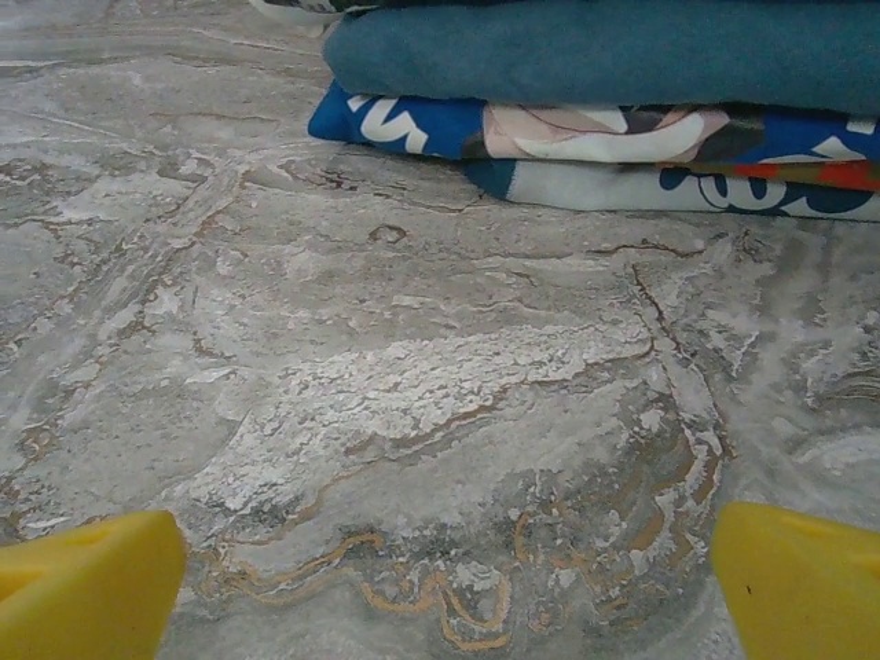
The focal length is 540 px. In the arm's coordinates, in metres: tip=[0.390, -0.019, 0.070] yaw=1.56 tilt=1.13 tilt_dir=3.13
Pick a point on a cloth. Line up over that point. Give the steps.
Cloth: pixel (539, 51)
Going straight down, the gripper lands at: (449, 606)
Error right in the image ≈ 0.031 m
Error up in the image ≈ 0.141 m
Image right, in the arm's axes = (cos(yaw), sin(yaw)) = (cos(1.56), sin(1.56)) = (0.011, 1.000)
Image up, in the arm's axes = (-sin(yaw), cos(yaw)) = (-1.000, 0.011)
Move = error right × image right + error up × image up = 0.031 × (0.011, 1.000) + 0.141 × (-1.000, 0.011) = (-0.141, 0.033) m
New position = tip + move = (0.390, -0.019) + (-0.141, 0.033) = (0.249, 0.014) m
Distance to move = √((-0.141)² + 0.033²) = 0.145 m
Lined up before the move (within 0.02 m)? 0.145 ≥ 0.02, so no
